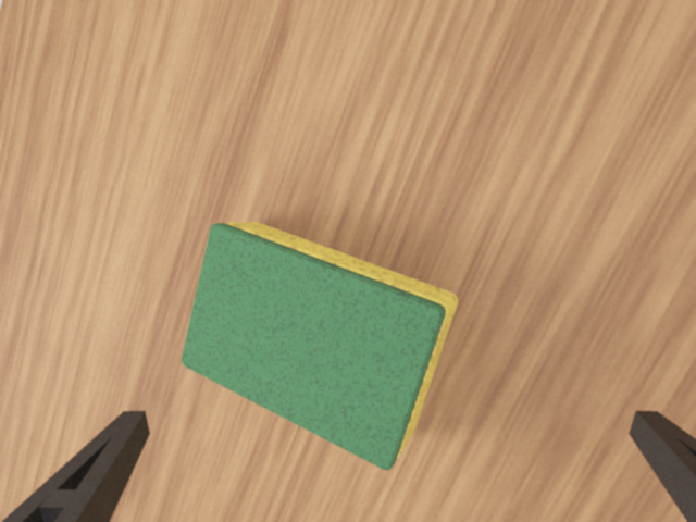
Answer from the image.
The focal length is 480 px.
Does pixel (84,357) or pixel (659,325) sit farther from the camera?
Pixel (84,357)
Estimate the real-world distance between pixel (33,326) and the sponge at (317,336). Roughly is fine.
7 in
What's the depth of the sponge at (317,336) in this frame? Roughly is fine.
6 in
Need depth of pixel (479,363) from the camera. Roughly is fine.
7 in
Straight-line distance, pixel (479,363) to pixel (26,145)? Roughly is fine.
9 in
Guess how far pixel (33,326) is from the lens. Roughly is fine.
10 in
